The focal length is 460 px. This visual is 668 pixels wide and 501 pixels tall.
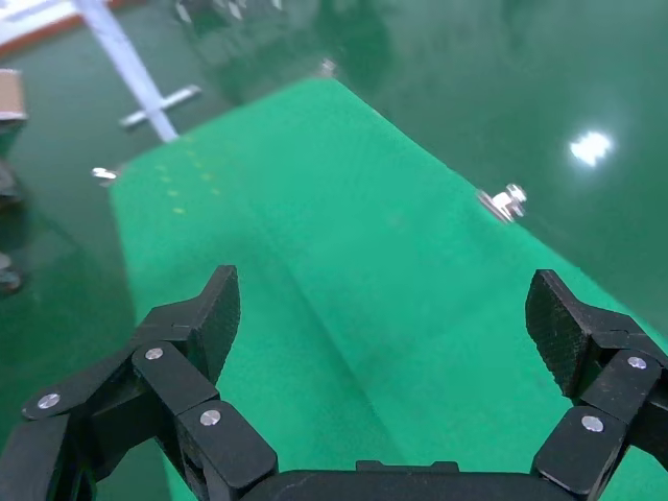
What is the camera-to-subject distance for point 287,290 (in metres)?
0.72

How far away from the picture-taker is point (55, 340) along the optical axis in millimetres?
1579

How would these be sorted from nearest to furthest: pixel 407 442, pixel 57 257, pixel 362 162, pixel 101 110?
pixel 407 442
pixel 362 162
pixel 57 257
pixel 101 110

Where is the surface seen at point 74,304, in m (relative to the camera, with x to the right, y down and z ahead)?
(-0.924, 0.193, 1.667)

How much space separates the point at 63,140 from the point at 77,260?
1043 millimetres

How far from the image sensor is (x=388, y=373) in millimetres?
583

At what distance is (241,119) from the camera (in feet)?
3.60

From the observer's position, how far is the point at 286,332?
671 millimetres

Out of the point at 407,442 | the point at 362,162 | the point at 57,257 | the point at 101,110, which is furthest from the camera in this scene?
the point at 101,110

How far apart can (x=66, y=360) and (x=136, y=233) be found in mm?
856

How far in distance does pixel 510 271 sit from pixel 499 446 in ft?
0.77

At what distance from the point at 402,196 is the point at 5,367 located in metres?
1.52

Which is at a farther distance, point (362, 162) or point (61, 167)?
point (61, 167)

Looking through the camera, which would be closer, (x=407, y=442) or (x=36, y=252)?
(x=407, y=442)

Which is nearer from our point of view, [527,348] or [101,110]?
[527,348]

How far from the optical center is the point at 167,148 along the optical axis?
1.10m

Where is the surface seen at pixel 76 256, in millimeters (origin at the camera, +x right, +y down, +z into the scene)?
(-1009, 23, 1838)

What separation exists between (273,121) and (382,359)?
0.66 metres

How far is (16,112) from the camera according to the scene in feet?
9.08

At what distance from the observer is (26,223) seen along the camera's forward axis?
208.0 cm

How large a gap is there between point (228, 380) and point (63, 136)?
2452 millimetres

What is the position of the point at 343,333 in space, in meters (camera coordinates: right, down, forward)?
(0.015, 0.117, 0.640)

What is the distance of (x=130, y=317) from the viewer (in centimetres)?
155.2
